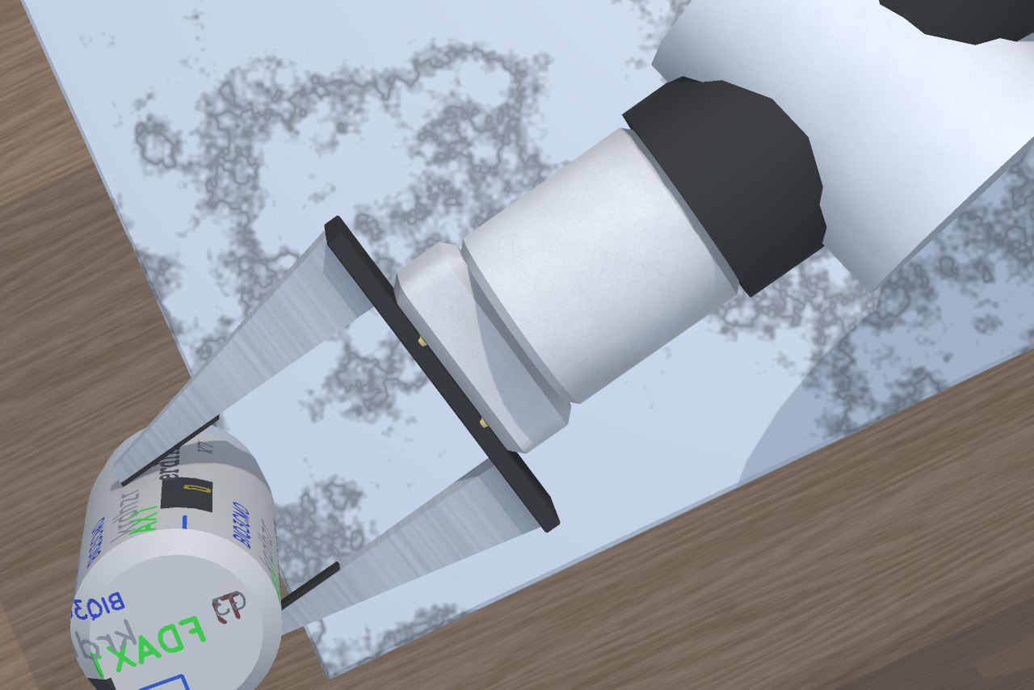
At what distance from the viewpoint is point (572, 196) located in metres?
0.704

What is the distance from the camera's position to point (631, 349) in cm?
71.1

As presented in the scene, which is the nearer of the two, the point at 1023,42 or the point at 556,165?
the point at 1023,42

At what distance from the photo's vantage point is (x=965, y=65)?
0.675 m

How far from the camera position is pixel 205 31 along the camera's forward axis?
112.4 centimetres

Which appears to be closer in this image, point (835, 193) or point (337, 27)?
point (835, 193)

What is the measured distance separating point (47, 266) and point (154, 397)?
0.131 meters

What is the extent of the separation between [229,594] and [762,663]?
103.7cm

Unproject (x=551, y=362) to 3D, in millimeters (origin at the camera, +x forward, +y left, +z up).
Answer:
(702, -11, -5)

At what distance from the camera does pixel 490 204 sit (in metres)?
1.106

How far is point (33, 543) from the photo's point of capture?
1.719m

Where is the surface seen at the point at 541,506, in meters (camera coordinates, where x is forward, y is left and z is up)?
(0.738, -0.008, -0.052)

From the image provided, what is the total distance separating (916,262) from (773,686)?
2.135 feet

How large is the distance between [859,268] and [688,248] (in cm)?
5.5

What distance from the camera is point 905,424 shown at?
1.683 metres

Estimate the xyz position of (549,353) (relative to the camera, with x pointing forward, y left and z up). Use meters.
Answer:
(0.701, -0.010, -0.003)

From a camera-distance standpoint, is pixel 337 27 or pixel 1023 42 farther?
pixel 337 27

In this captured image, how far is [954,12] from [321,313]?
21.5cm

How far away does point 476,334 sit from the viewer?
28.20 inches

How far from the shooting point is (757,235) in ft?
2.282

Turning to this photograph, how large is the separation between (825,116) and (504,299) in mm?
112
